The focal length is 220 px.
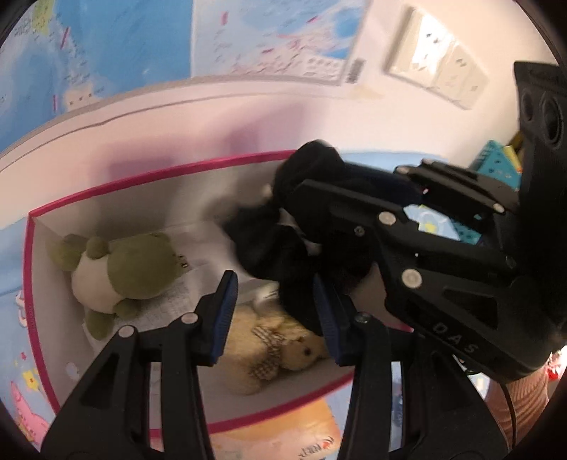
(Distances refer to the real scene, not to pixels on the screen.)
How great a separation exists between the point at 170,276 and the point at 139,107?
0.441ft

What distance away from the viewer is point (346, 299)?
0.088 meters

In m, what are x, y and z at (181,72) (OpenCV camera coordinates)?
(-0.066, -0.108, 0.118)

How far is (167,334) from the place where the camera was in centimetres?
6.4

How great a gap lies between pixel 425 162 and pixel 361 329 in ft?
0.336

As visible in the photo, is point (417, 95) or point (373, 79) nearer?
point (373, 79)

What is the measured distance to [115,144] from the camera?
142mm

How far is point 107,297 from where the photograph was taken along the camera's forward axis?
13.4 centimetres

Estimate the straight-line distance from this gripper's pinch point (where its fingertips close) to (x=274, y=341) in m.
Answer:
0.059

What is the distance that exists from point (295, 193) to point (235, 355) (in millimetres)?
124

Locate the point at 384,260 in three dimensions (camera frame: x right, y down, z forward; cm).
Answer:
(3.7, 1.3, 6.6)

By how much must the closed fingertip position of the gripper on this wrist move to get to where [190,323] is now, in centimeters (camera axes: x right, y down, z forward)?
(-3.2, 0.4, -5.8)

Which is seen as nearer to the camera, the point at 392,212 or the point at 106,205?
the point at 392,212

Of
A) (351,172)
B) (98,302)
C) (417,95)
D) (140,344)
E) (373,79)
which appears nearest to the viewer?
(140,344)

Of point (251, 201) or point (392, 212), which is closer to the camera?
point (392, 212)

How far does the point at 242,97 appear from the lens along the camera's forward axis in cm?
15.7

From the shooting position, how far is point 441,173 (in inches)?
3.84

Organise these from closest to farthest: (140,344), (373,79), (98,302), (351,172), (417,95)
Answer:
(140,344) < (351,172) < (98,302) < (373,79) < (417,95)

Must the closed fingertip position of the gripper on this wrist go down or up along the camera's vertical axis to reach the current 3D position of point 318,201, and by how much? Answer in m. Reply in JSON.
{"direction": "up", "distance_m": 0.045}

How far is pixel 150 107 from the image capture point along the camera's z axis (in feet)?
0.430

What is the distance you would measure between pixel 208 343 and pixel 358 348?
54 millimetres

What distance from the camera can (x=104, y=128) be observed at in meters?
0.124

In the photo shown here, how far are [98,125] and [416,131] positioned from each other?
15.47 inches

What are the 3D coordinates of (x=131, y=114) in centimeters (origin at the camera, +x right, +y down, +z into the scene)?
(-11.2, -8.4, 12.8)

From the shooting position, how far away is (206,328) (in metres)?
0.073

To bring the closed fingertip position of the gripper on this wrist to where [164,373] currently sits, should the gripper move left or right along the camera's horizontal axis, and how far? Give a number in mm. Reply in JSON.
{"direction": "left", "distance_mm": 33}

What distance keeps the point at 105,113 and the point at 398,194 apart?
0.206m
